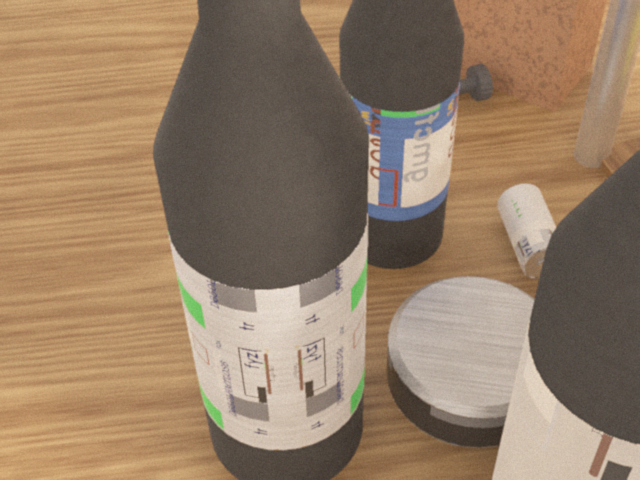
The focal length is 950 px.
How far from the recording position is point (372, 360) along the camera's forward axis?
493 mm

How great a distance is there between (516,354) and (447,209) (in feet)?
0.449

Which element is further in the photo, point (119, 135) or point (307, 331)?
point (119, 135)

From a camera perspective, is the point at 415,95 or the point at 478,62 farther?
the point at 478,62

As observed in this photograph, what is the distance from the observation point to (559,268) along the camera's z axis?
28.1 cm

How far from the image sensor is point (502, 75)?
0.629 meters

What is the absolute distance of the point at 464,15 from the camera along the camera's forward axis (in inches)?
24.26

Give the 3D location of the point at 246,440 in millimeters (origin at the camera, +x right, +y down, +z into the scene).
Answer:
(-32, 88, 414)

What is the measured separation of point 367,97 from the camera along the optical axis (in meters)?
0.450

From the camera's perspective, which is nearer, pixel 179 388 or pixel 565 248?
pixel 565 248

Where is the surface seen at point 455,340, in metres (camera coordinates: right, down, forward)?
(0.066, 0.049, 0.458)

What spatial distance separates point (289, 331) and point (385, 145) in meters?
0.147

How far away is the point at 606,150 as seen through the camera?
0.578 metres

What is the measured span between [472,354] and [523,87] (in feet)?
0.790

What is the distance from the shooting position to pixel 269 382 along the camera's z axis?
0.376 metres

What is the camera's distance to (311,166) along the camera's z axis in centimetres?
30.4
